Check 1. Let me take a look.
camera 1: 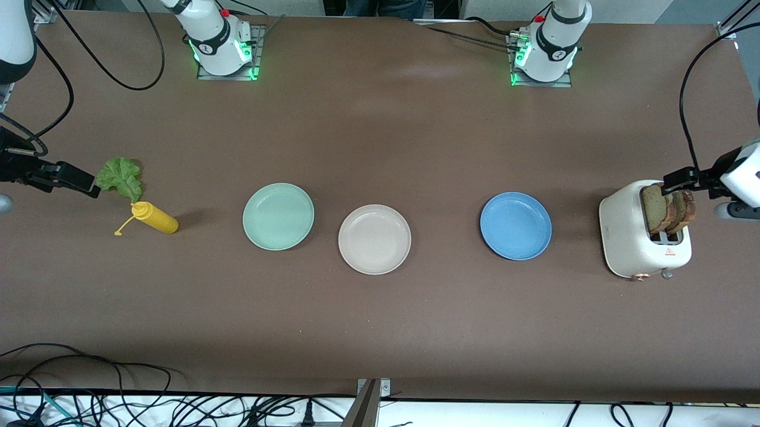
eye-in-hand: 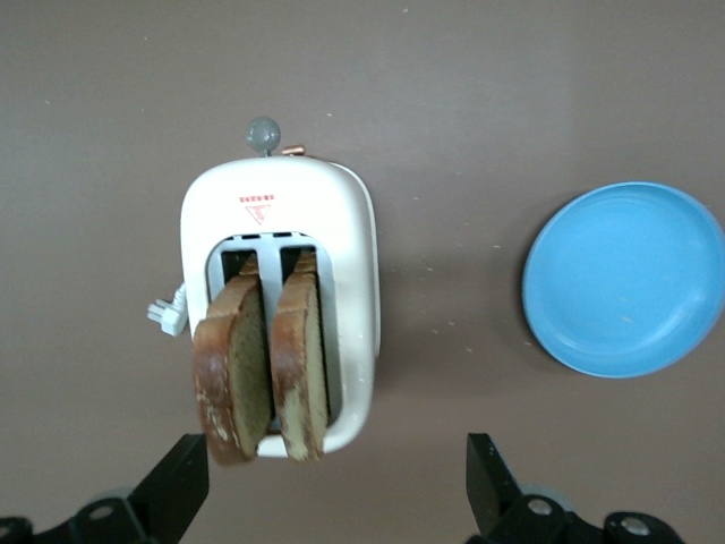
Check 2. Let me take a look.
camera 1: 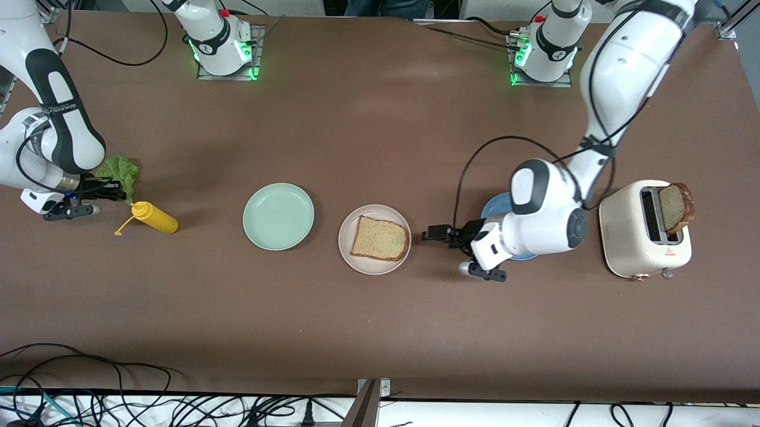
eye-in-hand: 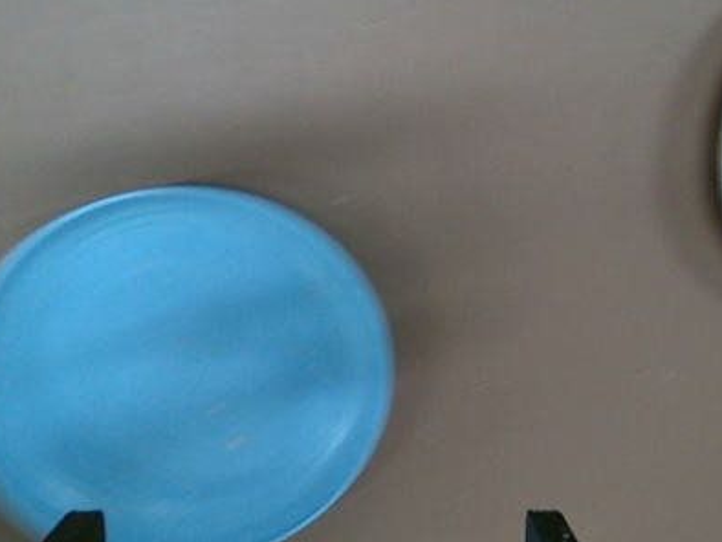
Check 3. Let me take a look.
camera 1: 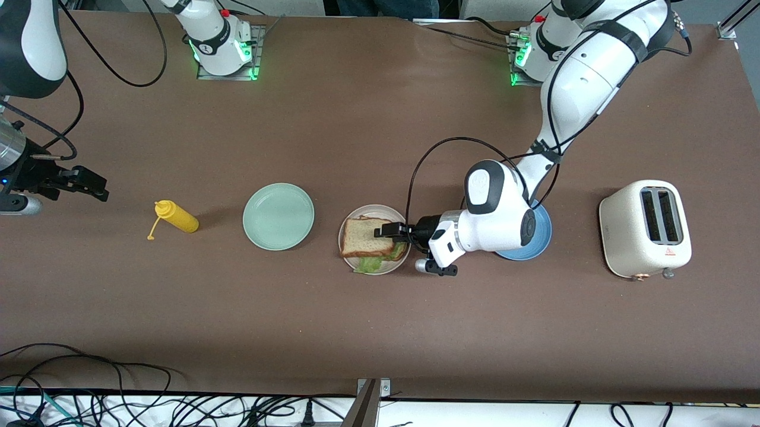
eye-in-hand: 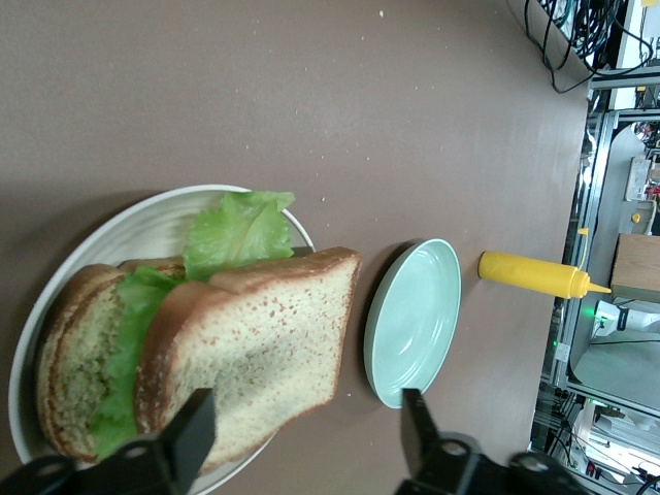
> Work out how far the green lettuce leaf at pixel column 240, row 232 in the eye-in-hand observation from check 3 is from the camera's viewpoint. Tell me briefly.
That's 9.7 inches.
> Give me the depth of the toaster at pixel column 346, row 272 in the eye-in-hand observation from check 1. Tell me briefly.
Maybe 12.0 inches.
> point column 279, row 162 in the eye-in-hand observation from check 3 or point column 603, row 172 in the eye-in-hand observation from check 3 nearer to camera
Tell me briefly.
I'd say point column 279, row 162 in the eye-in-hand observation from check 3.
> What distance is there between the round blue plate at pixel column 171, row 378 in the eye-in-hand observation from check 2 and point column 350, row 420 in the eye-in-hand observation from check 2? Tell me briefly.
I'd say 3.7 inches.
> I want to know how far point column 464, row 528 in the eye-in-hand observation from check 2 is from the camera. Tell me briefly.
About 16.9 inches.
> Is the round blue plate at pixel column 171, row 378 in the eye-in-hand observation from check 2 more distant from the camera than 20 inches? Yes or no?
No.
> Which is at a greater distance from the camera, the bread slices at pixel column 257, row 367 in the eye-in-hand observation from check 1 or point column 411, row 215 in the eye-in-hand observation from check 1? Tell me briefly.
Looks like point column 411, row 215 in the eye-in-hand observation from check 1.
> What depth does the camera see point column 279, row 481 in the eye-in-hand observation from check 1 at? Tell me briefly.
It's roughly 20.4 inches from the lens.
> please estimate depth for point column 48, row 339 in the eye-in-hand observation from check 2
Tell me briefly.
It's roughly 13.2 inches from the lens.
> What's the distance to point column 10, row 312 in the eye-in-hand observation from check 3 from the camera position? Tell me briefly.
Looks like 7.3 inches.
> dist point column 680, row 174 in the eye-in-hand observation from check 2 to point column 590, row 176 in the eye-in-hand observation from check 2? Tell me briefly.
My estimate is 2.1 inches.
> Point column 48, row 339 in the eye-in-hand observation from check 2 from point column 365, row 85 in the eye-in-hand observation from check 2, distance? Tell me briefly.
Approximately 7.6 inches.
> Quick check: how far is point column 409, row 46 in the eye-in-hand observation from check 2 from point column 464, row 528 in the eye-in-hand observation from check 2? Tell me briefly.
Roughly 11.0 inches in a straight line.
